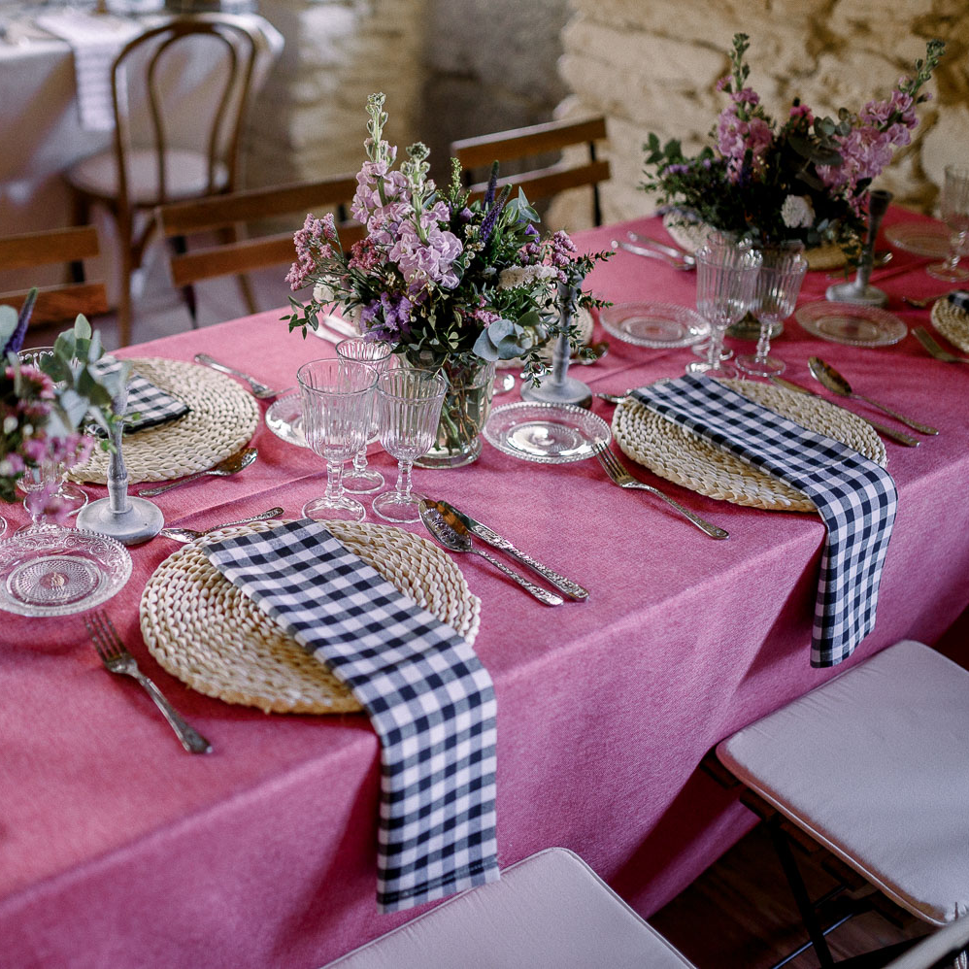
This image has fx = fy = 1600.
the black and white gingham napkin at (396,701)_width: 0.11m
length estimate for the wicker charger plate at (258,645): 0.31m
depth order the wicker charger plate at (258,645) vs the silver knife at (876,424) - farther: The silver knife
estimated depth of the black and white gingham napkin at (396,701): 1.42m
